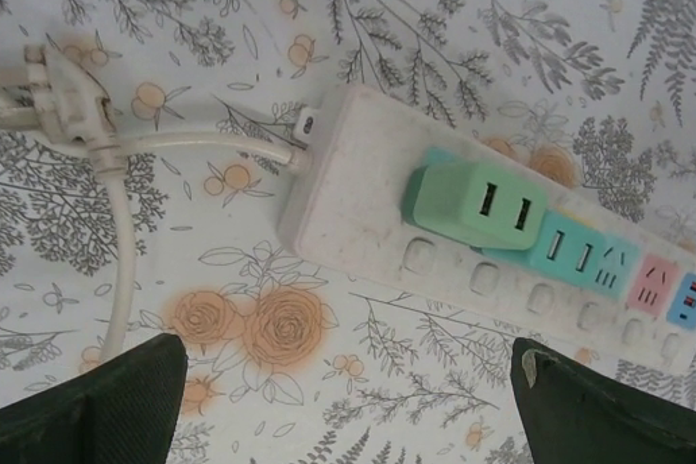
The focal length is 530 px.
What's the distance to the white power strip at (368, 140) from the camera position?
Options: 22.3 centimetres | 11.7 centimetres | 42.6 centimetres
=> 22.3 centimetres
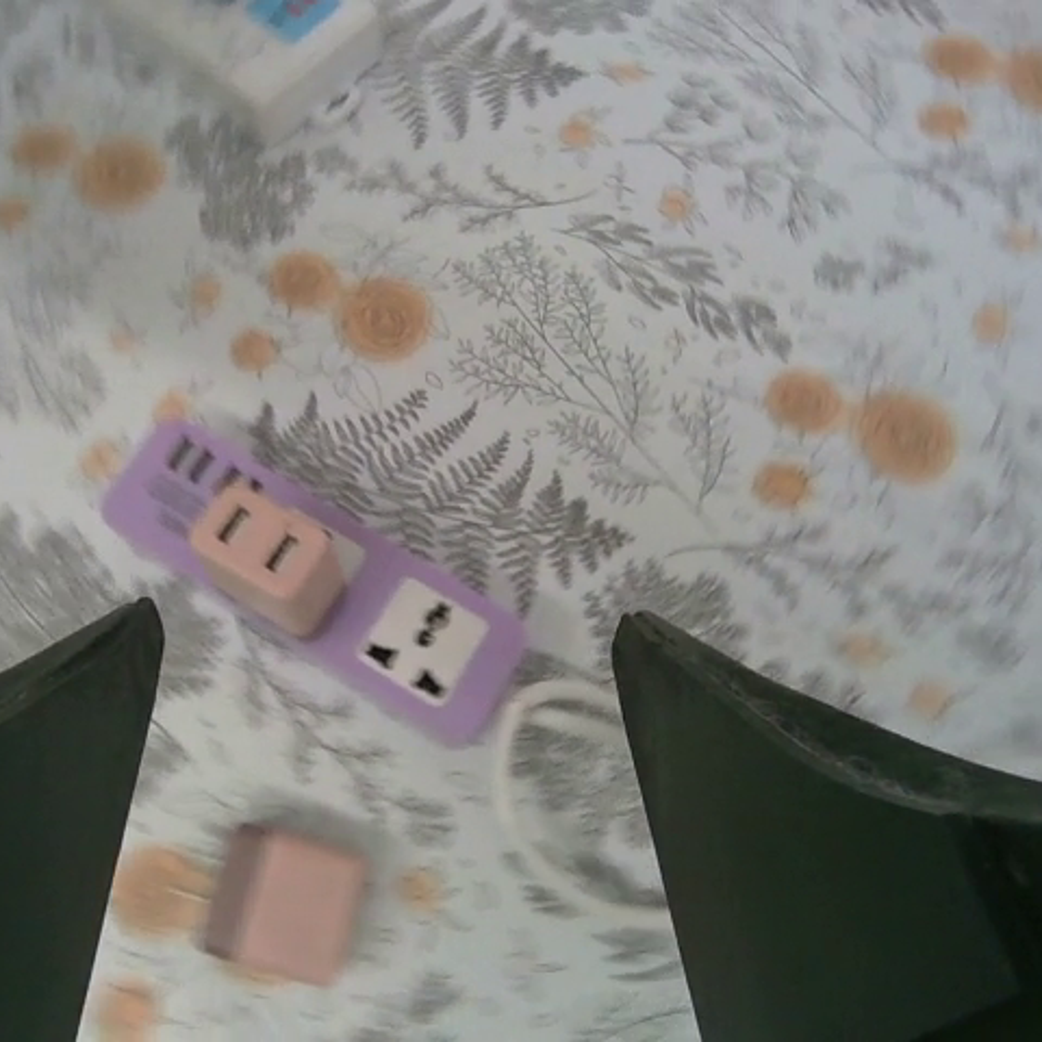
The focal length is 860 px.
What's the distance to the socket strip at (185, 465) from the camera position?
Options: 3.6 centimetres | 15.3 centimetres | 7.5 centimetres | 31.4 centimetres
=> 31.4 centimetres
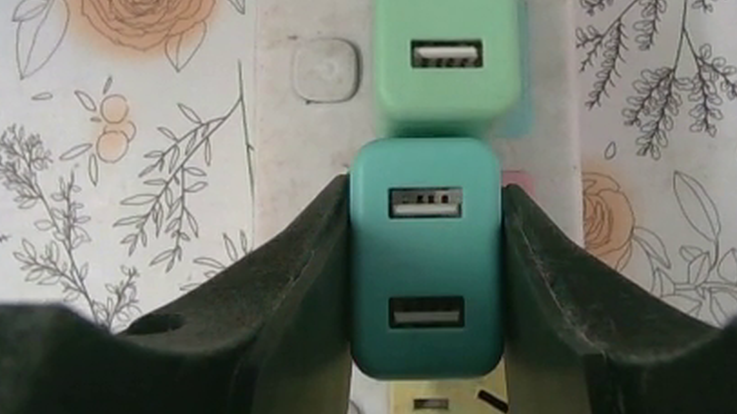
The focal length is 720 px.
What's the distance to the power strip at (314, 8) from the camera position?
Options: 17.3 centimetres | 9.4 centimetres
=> 17.3 centimetres
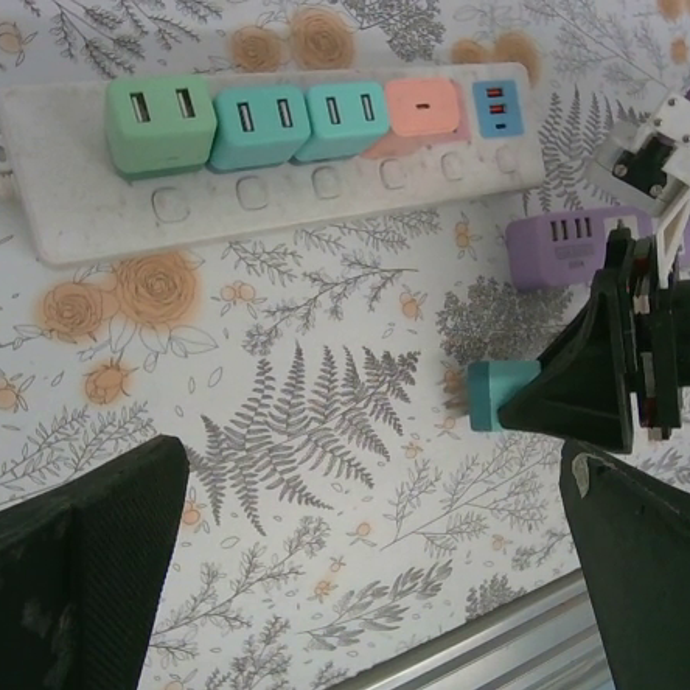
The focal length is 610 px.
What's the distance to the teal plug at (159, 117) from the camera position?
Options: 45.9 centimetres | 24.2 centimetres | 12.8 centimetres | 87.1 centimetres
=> 24.2 centimetres
